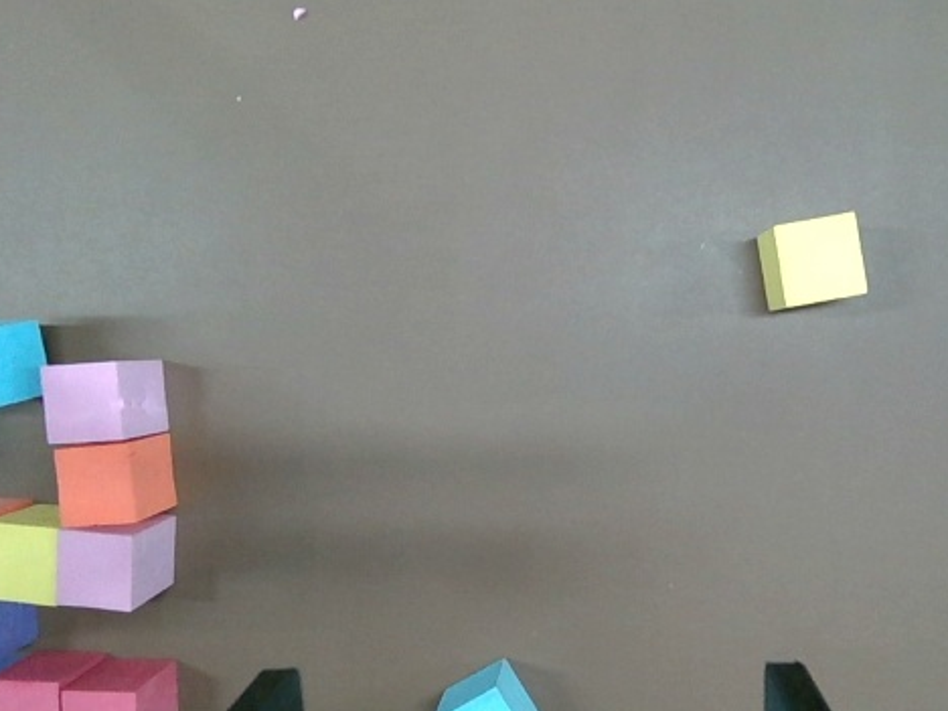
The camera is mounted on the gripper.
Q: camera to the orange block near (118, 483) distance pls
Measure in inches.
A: 23.1 inches.
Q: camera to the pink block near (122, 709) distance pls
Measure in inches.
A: 23.9 inches.
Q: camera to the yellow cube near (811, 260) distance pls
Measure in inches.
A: 21.7 inches.
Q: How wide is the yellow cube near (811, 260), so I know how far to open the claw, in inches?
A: 2.8 inches.
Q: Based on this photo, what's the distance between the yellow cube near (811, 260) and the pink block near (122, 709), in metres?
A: 0.624 metres.
